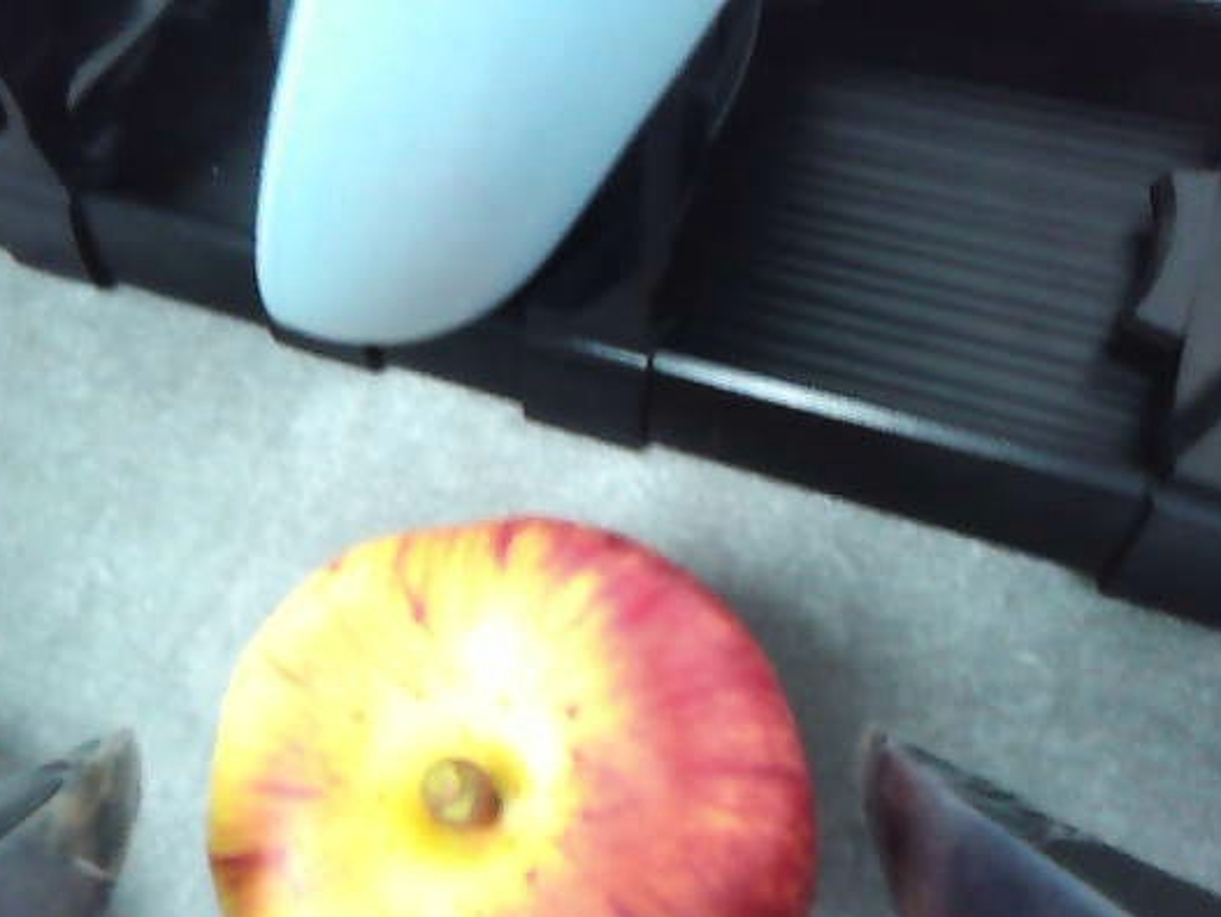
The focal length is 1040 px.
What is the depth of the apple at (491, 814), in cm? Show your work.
Physical span ~ 6.3 cm
Edge pixels: (207, 821), (810, 808)
Apparent span = sqrt((810 - 207)**2 + (821 - 808)**2) = 603 px
Depth = focal length * physical span / apparent span = 1040 * 6.3 / 603 = 10.9 cm
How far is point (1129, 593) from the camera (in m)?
0.167
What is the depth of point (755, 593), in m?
0.178
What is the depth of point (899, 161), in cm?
20.7
